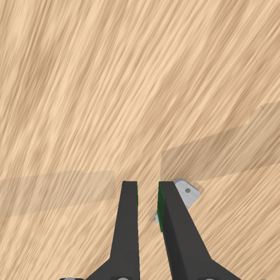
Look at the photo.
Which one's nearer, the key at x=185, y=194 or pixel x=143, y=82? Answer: Pixel x=143, y=82
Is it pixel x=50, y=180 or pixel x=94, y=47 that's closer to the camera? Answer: Pixel x=94, y=47
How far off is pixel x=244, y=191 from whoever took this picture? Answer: Approx. 139mm
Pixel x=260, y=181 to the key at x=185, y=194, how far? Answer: Approx. 56mm
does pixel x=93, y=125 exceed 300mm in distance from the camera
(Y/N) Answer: N
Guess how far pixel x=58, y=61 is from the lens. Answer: Approx. 104mm
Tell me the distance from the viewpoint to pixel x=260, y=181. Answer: Approx. 137mm
